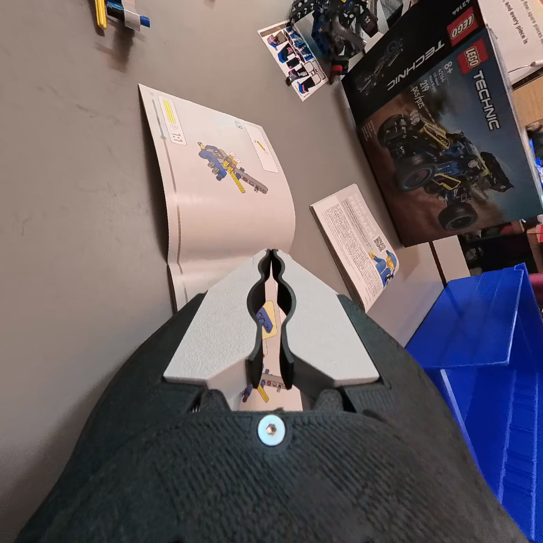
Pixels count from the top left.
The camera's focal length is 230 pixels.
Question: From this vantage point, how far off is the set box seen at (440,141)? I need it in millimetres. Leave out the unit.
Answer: 268

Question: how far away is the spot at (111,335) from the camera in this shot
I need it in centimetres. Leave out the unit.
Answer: 12.5

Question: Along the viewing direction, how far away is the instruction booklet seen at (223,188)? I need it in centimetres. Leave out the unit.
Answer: 16.2

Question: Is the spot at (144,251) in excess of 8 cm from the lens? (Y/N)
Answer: Y

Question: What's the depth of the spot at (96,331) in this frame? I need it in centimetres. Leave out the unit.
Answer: 12.2

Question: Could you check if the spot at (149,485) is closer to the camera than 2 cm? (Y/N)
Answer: N

